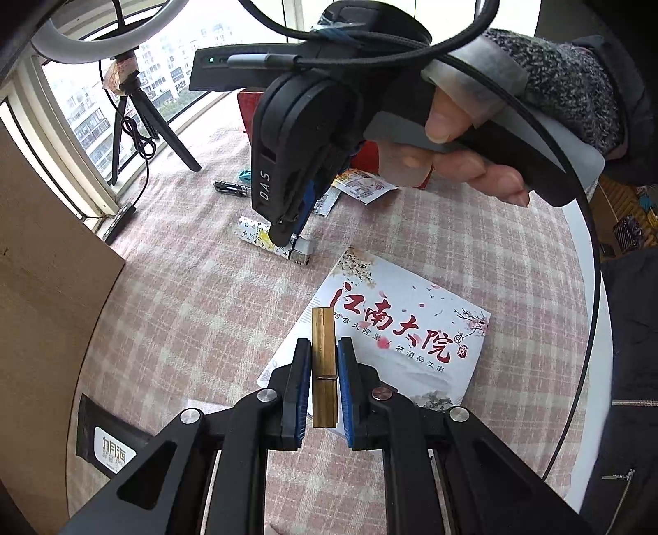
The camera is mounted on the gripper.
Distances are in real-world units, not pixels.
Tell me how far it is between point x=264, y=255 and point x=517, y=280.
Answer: 10.6 inches
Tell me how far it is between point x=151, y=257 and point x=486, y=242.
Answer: 15.3 inches
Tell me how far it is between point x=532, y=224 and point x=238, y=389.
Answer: 15.4 inches
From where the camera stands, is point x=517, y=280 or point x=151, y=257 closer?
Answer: Point x=517, y=280
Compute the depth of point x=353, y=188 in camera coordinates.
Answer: 10.3 inches
